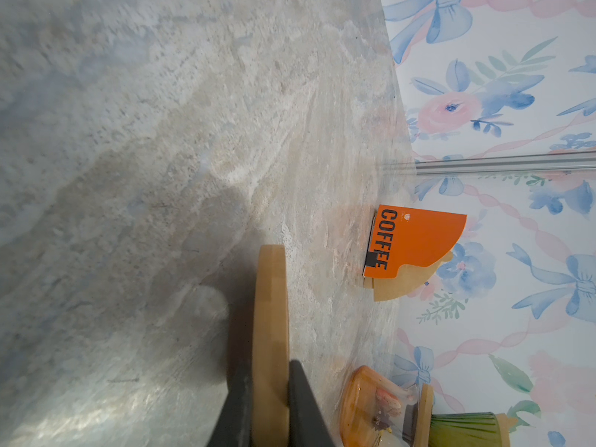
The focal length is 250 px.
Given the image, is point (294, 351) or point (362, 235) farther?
point (362, 235)

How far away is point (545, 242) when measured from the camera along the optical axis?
2.304 ft

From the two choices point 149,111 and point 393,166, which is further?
point 393,166

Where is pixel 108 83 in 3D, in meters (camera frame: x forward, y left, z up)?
(0.085, 0.068, 0.047)

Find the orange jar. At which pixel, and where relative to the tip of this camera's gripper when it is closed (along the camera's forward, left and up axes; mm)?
(371, 406), offset (228, -101, -163)

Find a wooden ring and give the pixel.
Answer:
(270, 309)

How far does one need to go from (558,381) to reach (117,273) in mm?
908

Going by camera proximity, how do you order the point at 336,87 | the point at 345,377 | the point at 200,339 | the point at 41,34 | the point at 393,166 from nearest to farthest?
the point at 41,34, the point at 200,339, the point at 336,87, the point at 345,377, the point at 393,166

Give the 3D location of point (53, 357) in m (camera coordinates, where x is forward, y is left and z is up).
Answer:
(0.074, 0.081, -0.041)

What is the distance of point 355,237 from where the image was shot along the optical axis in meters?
0.344

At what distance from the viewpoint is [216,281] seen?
0.135 meters

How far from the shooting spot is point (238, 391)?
0.238 feet

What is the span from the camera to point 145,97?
96mm

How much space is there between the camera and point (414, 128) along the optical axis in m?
0.696

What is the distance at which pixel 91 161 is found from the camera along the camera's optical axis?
8.1 cm

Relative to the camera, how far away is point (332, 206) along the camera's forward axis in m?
0.270

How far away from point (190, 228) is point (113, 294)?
0.041 metres

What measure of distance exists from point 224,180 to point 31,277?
0.087 metres

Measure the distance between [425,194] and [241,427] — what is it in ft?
2.987
